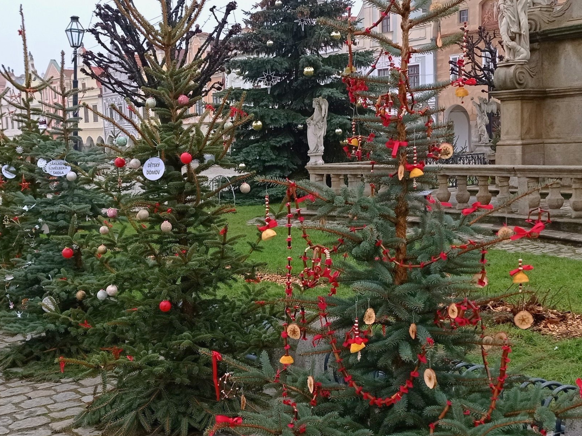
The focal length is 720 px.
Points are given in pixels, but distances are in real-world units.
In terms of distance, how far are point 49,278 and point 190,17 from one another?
3.13m

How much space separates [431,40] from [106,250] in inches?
131

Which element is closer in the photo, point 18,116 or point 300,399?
point 300,399

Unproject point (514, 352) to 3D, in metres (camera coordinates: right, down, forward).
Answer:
(1.95, 1.18, 6.39)

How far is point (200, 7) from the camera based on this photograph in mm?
5881

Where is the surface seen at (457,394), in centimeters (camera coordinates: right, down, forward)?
(83, 88, 362)

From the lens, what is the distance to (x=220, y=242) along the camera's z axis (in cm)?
555

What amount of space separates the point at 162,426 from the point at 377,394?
2.46 m

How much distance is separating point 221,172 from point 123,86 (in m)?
15.9

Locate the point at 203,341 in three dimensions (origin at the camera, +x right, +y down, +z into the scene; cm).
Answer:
(-66, 93, 542)

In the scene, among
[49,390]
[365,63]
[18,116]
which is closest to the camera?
[49,390]

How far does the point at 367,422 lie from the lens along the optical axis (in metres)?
3.64

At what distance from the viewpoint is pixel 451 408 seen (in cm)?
339

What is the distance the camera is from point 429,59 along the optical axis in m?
47.0

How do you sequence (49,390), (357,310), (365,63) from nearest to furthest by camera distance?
(357,310)
(49,390)
(365,63)

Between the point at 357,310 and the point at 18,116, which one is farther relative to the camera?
the point at 18,116

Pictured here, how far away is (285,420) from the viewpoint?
11.2 feet

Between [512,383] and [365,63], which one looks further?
[365,63]

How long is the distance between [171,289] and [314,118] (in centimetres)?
1361

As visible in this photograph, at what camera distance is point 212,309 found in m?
5.80

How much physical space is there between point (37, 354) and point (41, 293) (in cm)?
64

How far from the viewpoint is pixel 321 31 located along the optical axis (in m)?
21.4

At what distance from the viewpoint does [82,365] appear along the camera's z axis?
18.1 feet
